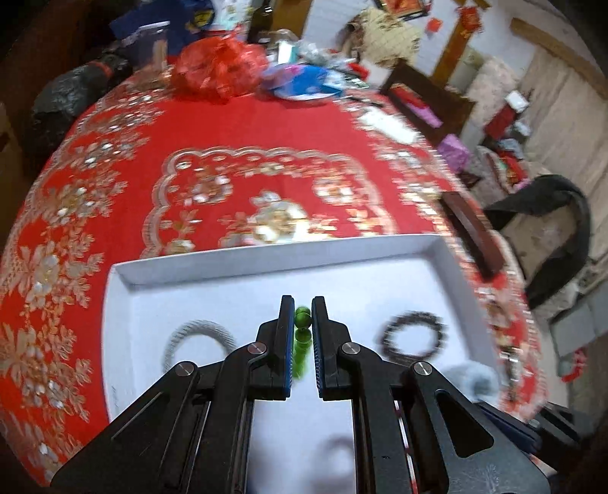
Estimate the distance between the camera and the point at x=310, y=392. Round it.
~15 centimetres.
Tell me the distance between the point at x=472, y=353 and the point at x=411, y=94. Round it.
~295 centimetres.
Please identify which of the point at x=196, y=410 and the point at x=411, y=94 is nearest the camera.
The point at x=196, y=410.
Tell me if the point at x=472, y=353 is nearer to the camera than 10 centimetres.
No.
Between the point at x=310, y=392 and the point at x=127, y=245, how far is it? Round it.
~21 centimetres.
How far does the point at x=127, y=245 lie from the point of view of this shot? Round it.
~18 centimetres.
Camera-to-point at x=110, y=268 range? Round it.
~16 centimetres.
